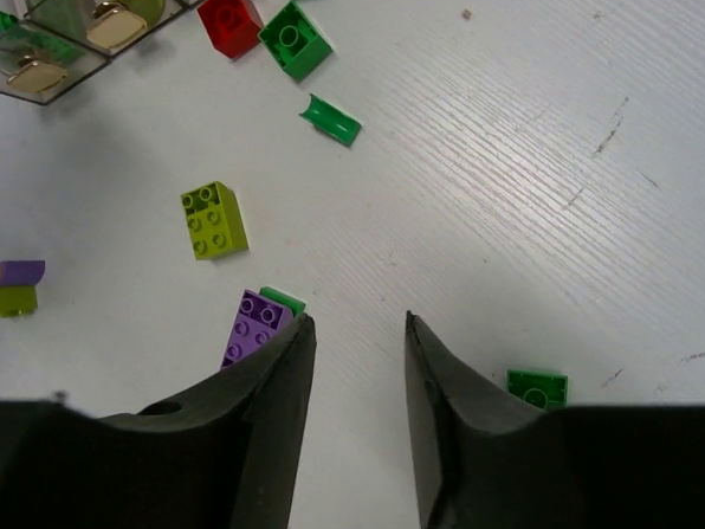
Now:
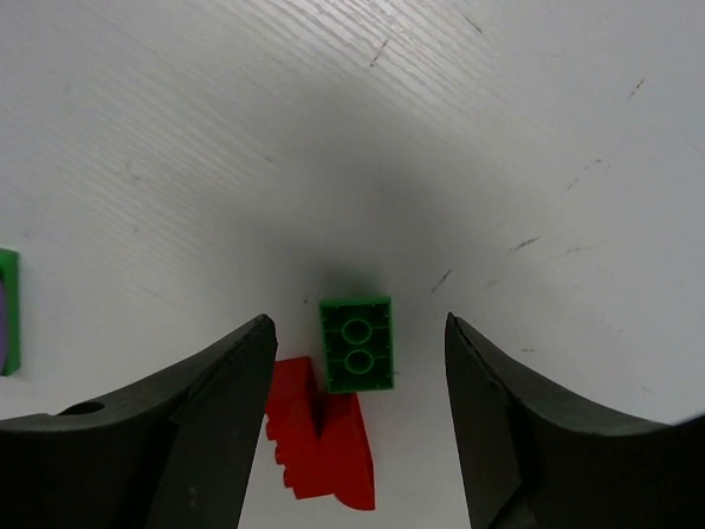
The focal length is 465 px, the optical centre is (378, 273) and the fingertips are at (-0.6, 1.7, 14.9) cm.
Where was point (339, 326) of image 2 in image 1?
[522, 392]
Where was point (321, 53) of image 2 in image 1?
[534, 194]
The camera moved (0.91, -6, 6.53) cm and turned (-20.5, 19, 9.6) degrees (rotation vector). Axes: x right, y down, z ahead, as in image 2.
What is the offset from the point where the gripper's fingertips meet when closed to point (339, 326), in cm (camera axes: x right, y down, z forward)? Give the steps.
In image 1: (522, 392)
Lens distortion: small
Corrected for the turn = (522, 392) rotated by (20.5, -19, -9.6) degrees = (364, 209)
Parallax in y = 209 - 326 = -117 px
Pixels from centre = 209 - 273 = -64 px
Depth = (focal length * move down - pixels from centre * move ahead) / parallax = (465 * (-6) - (-64) * 6.53) / (-117) = (-2790 - (-417.92)) / (-117) = -2372.08 / (-117) = 20.3 cm
Right of the camera = (x - centre x) * depth / focal length = (339 - 378) * 20.3 / 465 = -1.7 cm
Down from the camera = (y - centre y) * depth / focal length = (326 - 273) * 20.3 / 465 = 2.3 cm
From the fingertips = (right, down, depth) - fingertips = (-1.7, 2.3, 20.3) - (-0.6, 1.7, 14.9) = (-1.1, 0.6, 5.4) cm
Between the fingers? no
